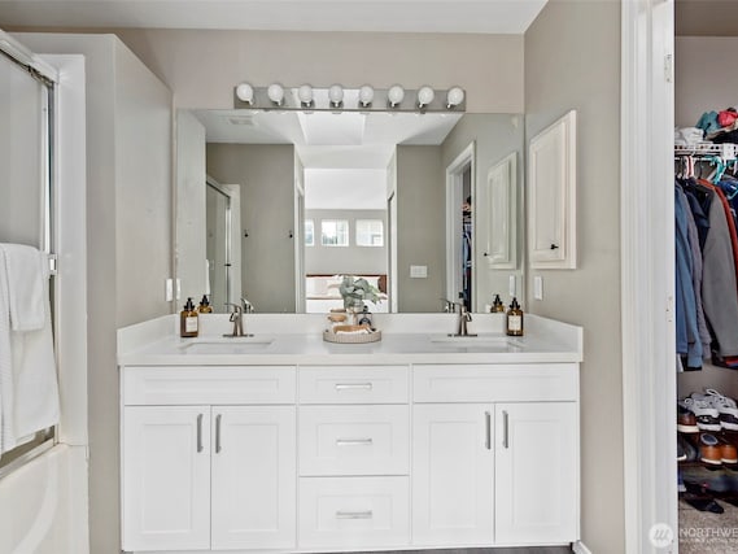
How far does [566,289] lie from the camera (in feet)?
6.37

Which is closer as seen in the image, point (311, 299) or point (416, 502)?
point (416, 502)

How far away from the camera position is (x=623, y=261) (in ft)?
5.03

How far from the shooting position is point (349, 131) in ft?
7.75

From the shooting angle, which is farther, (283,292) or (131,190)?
(283,292)

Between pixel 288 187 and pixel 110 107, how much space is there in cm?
90

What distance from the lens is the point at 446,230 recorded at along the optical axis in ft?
8.06

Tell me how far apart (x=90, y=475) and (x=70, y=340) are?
537 millimetres

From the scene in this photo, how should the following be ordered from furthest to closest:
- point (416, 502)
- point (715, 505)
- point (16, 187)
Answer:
point (715, 505), point (416, 502), point (16, 187)

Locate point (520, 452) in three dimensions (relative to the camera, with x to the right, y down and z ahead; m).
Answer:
(0.60, 0.69, 1.81)

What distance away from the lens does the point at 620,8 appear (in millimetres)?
1541

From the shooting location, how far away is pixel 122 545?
172 centimetres

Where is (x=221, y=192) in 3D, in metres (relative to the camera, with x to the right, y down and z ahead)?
(-0.77, -0.44, 2.35)

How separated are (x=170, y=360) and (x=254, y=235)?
85 centimetres

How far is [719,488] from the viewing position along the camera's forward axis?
7.30 feet

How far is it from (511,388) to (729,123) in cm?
164

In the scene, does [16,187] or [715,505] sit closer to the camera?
[16,187]

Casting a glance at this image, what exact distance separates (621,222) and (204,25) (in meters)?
2.07

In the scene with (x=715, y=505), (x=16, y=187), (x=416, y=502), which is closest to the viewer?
(x=16, y=187)

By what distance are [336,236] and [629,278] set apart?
137 cm

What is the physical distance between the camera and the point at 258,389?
175 cm

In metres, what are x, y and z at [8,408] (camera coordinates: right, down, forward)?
(-1.09, 0.39, 1.33)

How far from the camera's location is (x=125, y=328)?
1.75 meters
